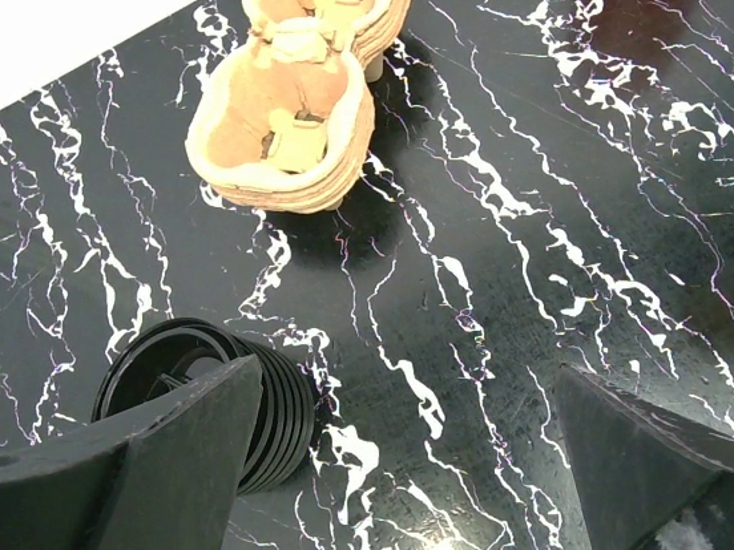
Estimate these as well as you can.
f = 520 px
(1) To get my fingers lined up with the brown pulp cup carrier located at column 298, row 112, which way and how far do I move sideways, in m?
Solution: Left by 0.079 metres
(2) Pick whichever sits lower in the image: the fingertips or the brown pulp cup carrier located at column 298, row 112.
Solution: The fingertips
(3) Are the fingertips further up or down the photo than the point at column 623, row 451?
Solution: Up
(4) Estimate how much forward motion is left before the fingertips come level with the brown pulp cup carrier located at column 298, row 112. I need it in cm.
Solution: Roughly 25.2 centimetres
